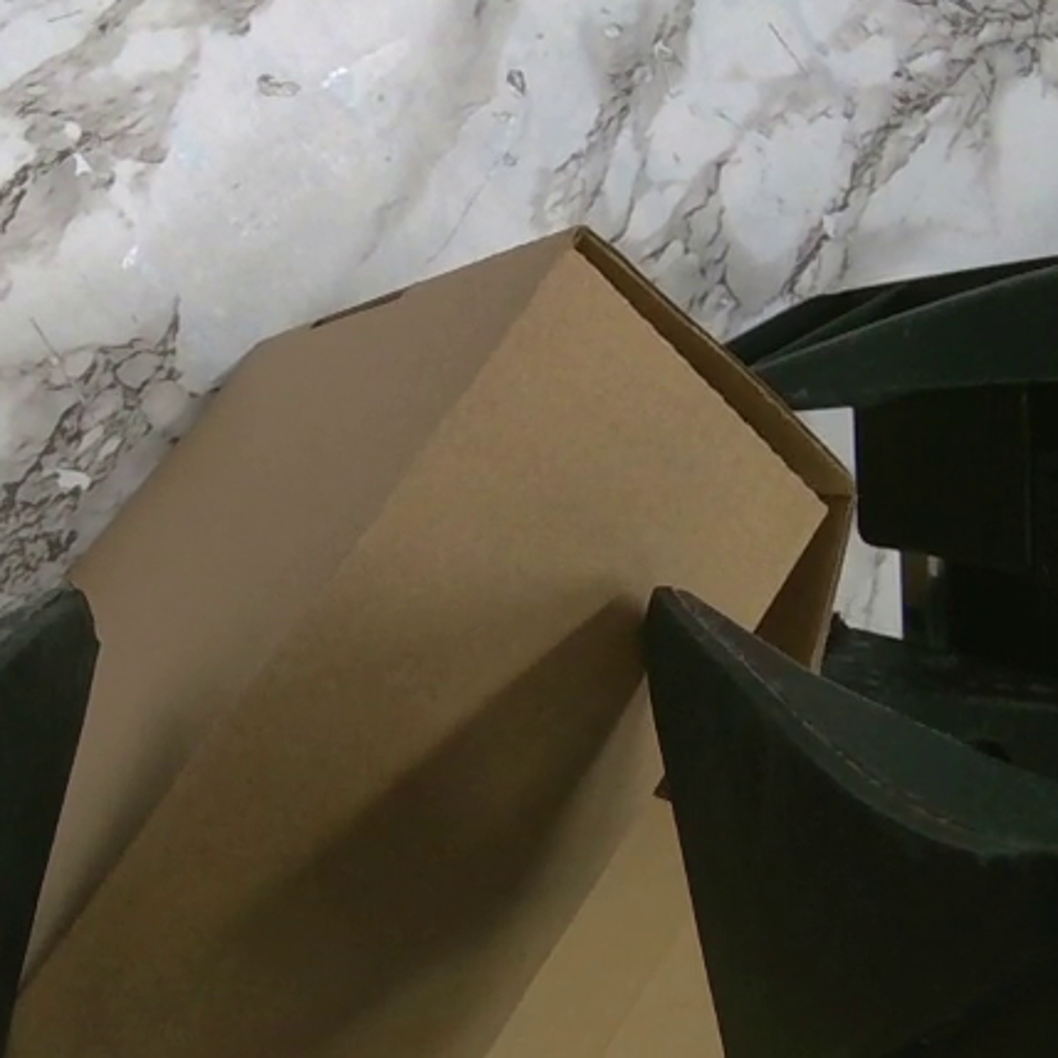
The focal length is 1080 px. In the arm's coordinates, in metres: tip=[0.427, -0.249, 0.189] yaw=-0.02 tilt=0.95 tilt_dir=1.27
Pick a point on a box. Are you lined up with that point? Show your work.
Box: at (490, 453)
Going straight down, the gripper lands at: (366, 612)
Error right in the picture: about 0.012 m
Error up in the picture: about 0.022 m
Picture right, in the arm's axes = (cos(yaw), sin(yaw)) = (cos(-0.02), sin(-0.02)) = (1.000, -0.020)
Picture up, in the arm's axes = (-sin(yaw), cos(yaw)) = (0.020, 1.000)
Move = error right * picture right + error up * picture up = 0.012 * (1.000, -0.020) + 0.022 * (0.020, 1.000) = (0.012, 0.022) m
Goal = tip + move = (0.427, -0.249) + (0.012, 0.022) = (0.439, -0.227) m
Length of the move = sqrt(0.012^2 + 0.022^2) = 0.025 m
Lined up (within 0.02 m)? 0.025 >= 0.02, so no
